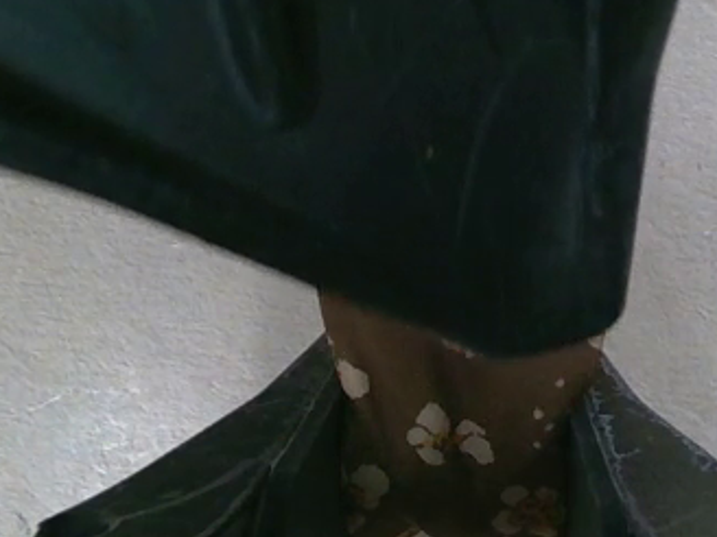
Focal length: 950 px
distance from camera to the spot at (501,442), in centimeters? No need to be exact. ~12 centimeters
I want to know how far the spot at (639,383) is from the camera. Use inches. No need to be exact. ~6 inches
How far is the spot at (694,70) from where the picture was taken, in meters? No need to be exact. ~0.15 meters
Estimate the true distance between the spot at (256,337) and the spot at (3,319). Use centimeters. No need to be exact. ~4 centimeters
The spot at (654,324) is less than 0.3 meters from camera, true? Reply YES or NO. YES
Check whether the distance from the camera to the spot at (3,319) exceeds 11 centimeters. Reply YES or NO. YES
